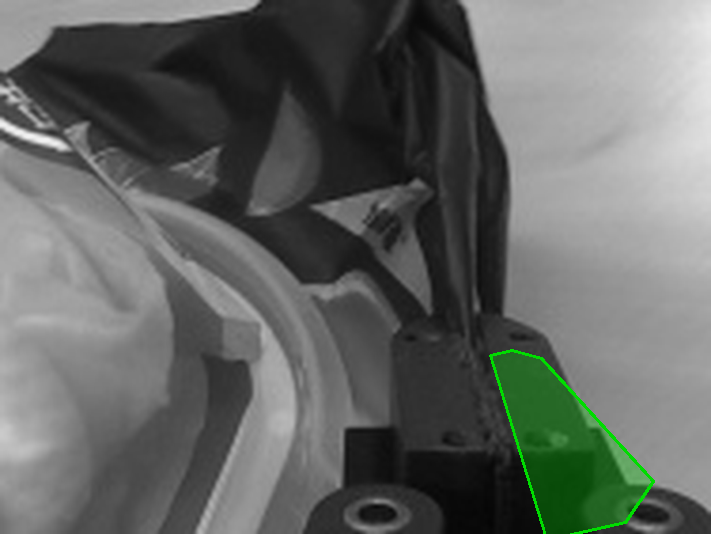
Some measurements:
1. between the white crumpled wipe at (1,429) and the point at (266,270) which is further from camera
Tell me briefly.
I'd go with the point at (266,270).
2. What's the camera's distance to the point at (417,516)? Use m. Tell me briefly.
Looks like 0.070 meters.
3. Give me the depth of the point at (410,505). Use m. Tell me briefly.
It's about 0.071 meters away.
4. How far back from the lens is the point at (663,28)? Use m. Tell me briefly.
The camera is 0.218 meters from the point at (663,28).
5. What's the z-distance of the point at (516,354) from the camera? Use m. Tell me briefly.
Roughly 0.094 meters.
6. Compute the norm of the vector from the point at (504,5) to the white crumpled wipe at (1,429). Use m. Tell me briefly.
It's about 0.185 meters.
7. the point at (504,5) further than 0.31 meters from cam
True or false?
False.
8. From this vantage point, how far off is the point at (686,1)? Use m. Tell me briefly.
Its depth is about 0.224 meters.
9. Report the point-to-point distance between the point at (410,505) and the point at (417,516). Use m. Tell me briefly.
Roughly 0.002 meters.
